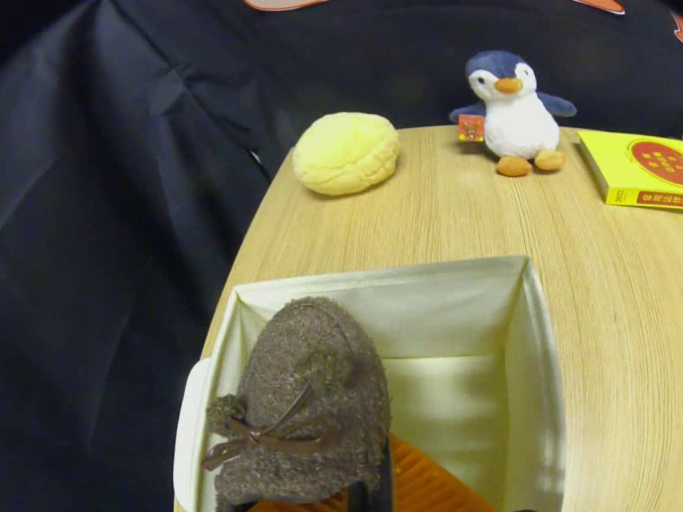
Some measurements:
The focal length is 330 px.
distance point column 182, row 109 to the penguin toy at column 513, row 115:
0.77 m
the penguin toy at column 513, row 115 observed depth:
0.39 m
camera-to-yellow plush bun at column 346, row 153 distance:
0.44 m
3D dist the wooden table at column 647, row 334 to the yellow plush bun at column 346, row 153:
0.46 m
